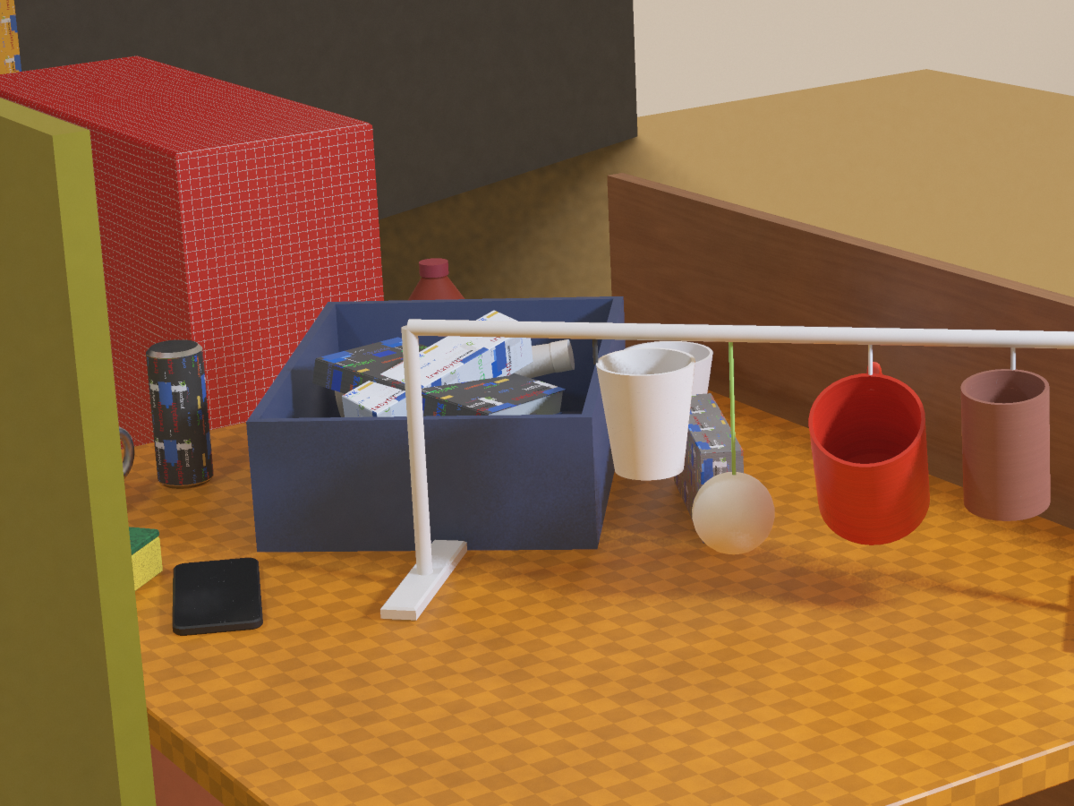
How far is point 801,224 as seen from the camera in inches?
99.95

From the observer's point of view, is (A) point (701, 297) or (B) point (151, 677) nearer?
(B) point (151, 677)

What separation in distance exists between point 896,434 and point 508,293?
388.9cm

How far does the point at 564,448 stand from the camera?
219.3cm

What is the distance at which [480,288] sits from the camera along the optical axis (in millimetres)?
5971

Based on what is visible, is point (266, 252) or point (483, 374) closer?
point (483, 374)

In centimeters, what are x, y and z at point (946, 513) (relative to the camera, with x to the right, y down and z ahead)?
(36.2, 9.8, 226.3)

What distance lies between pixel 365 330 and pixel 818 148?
4881 millimetres

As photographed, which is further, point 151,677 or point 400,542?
point 400,542

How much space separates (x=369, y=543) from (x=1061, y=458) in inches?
24.14

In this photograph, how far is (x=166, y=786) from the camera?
3475 mm

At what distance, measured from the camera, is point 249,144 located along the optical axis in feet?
11.225

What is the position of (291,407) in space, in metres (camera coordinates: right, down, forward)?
(-0.226, 0.005, 2.359)

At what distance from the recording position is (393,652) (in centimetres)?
201.7

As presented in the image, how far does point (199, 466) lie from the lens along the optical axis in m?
2.421

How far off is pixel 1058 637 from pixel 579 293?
3942mm

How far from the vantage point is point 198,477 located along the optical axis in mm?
2423
